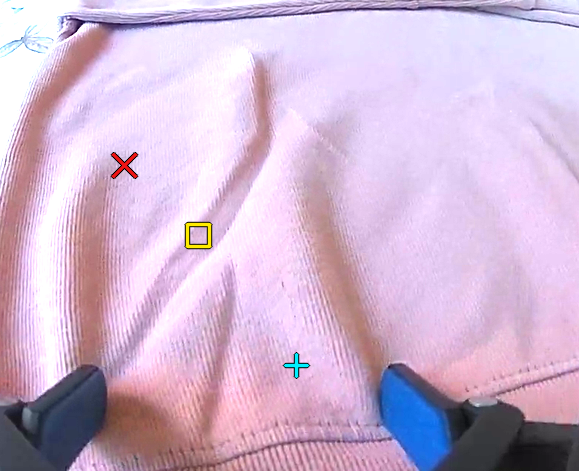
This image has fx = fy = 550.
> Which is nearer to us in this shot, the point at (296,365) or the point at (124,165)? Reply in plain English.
Looking at the point at (296,365) and the point at (124,165), what sits nearer the lens is the point at (296,365).
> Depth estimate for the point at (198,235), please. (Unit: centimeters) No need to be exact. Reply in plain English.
The estimated depth of the point at (198,235) from the camera is 19 centimeters.
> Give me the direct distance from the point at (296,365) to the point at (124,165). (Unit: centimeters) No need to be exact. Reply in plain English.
Straight-line distance, the point at (296,365) to the point at (124,165): 12 centimeters.
